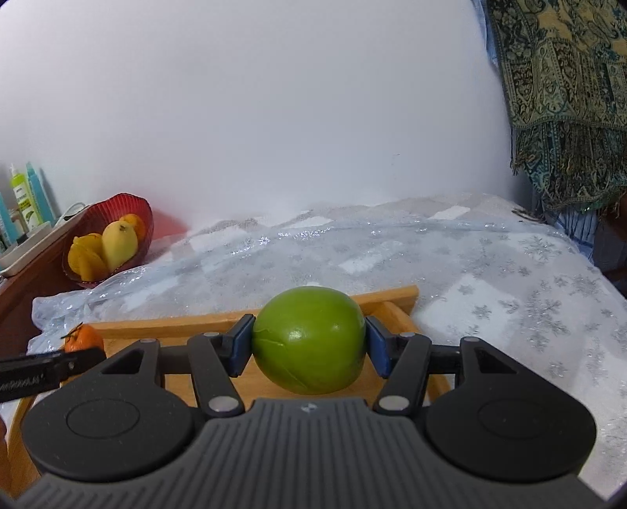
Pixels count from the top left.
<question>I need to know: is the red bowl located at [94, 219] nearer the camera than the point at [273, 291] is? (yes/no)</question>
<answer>no</answer>
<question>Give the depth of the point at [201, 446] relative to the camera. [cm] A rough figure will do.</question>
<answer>4</answer>
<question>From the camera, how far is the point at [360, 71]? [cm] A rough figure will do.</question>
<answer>43</answer>
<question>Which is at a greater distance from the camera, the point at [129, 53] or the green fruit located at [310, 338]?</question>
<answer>point at [129, 53]</answer>
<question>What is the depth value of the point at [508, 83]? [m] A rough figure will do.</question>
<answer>0.37</answer>
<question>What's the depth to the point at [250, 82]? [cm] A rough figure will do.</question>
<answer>45</answer>
